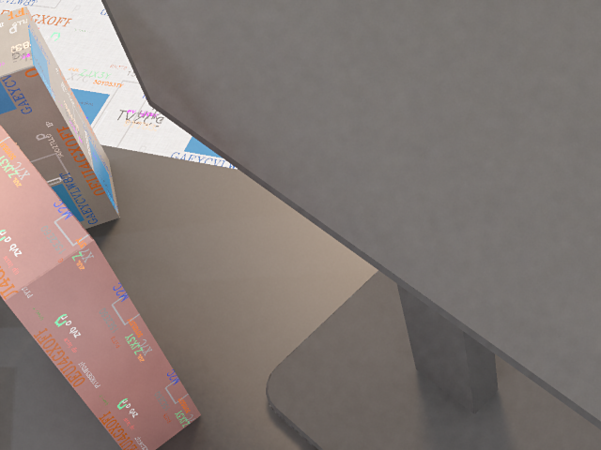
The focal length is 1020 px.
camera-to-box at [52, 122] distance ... 79.0cm.
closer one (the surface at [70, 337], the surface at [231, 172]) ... The surface at [70, 337].
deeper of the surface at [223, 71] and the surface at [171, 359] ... The surface at [171, 359].
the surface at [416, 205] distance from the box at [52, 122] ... 37.7cm.
